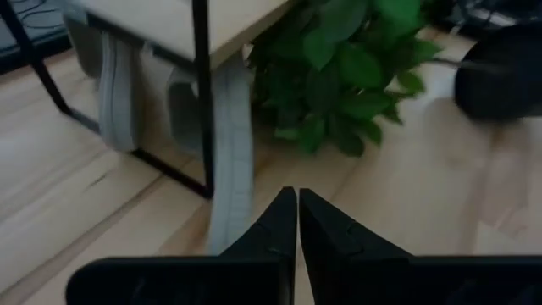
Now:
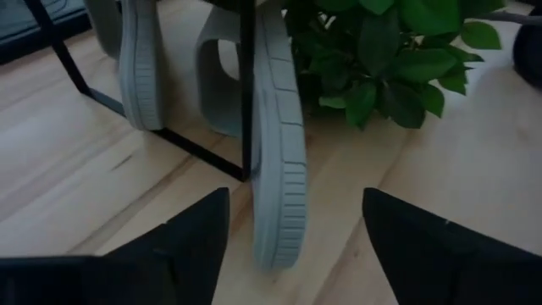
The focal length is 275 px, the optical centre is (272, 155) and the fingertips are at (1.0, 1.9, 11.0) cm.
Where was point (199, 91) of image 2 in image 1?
[170, 119]
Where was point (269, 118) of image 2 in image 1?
[224, 154]
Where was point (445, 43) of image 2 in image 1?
[380, 88]
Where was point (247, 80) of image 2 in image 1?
[208, 120]
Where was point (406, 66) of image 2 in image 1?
[347, 106]
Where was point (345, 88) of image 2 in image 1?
[299, 120]
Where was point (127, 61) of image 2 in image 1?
[105, 93]
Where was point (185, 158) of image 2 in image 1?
[156, 177]
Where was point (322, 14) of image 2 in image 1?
[278, 60]
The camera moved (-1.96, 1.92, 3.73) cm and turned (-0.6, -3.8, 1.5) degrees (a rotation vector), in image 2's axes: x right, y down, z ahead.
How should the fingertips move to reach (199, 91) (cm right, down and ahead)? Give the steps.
Same point in image 1: (170, 119)
Lens distortion: small
With the camera's turn undone = (170, 119) rotated by (0.6, 3.8, -1.5) degrees = (189, 119)
Shift in y = 119 − 91 = 28 px
Pixels from centre = 119 − 155 = -36 px
Depth = (focal length × move down − pixels from centre × move ahead) / shift = (275 × 1.92 − (-36) × 3.73) / 28 = (528 − (-134.28)) / 28 = 662.28 / 28 = 23.7 cm
Right of the camera = (x − centre x) × depth / focal length = (199 − 272) × 23.7 / 275 = -6.3 cm
Down from the camera = (y − centre y) × depth / focal length = (91 − 155) × 23.7 / 275 = -5.5 cm
From the fingertips = (right, down, depth) − fingertips = (-6.3, -5.5, 23.7) − (1.0, 1.9, 11.0) = (-7.3, -7.4, 12.7) cm
Is that point where the fingertips would close? no
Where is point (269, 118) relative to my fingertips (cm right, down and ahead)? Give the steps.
Same point in image 1: (224, 154)
Lens distortion: small
With the camera's turn undone = (224, 154) rotated by (0.6, 3.8, -1.5) degrees = (243, 152)
Shift in y = 152 − 118 = 34 px
Pixels from centre = 152 − 155 = -3 px
Depth = (focal length × move down − pixels from centre × move ahead) / shift = (275 × 1.92 − (-3) × 3.73) / 34 = (528 − (-11.19)) / 34 = 539.19 / 34 = 15.9 cm
Right of the camera = (x − centre x) × depth / focal length = (269 − 272) × 15.9 / 275 = -0.2 cm
Down from the camera = (y − centre y) × depth / focal length = (118 − 155) × 15.9 / 275 = -2.1 cm
From the fingertips = (right, down, depth) − fingertips = (-0.2, -2.1, 15.9) − (1.0, 1.9, 11.0) = (-1.2, -4.0, 4.9) cm
Is that point where the fingertips would close? no
